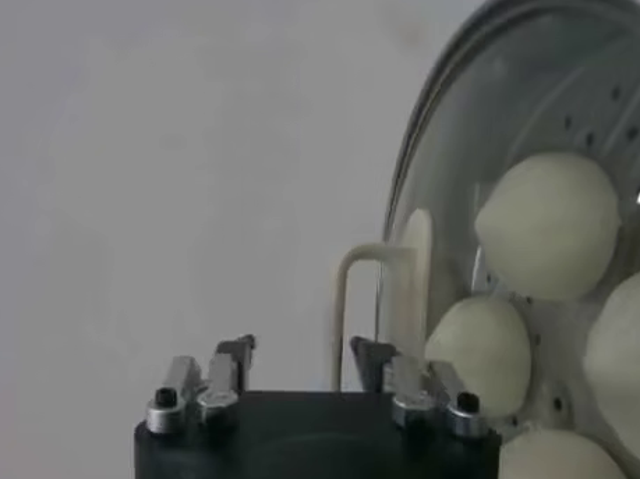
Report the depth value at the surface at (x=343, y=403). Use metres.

0.164 m

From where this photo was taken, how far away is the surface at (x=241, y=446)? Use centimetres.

13.5 cm

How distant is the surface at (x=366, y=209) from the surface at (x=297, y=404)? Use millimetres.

411 mm

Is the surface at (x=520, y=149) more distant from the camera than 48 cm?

No

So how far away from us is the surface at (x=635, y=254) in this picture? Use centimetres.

22.0 cm

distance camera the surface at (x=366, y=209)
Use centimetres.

55.6 cm

